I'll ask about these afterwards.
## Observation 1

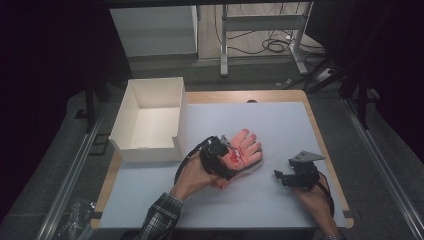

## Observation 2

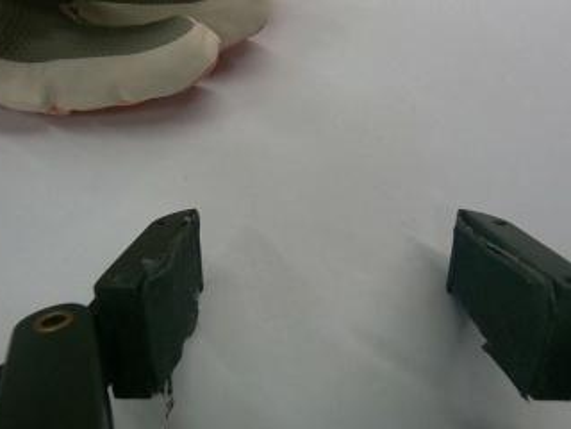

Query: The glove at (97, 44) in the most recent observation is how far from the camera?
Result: 4.6 inches.
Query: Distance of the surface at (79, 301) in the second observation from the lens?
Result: 4.4 inches.
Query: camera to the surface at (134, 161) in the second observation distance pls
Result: 5.4 inches.
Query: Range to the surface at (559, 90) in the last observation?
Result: 6.2 inches.
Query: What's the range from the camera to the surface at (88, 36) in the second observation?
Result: 4.6 inches.
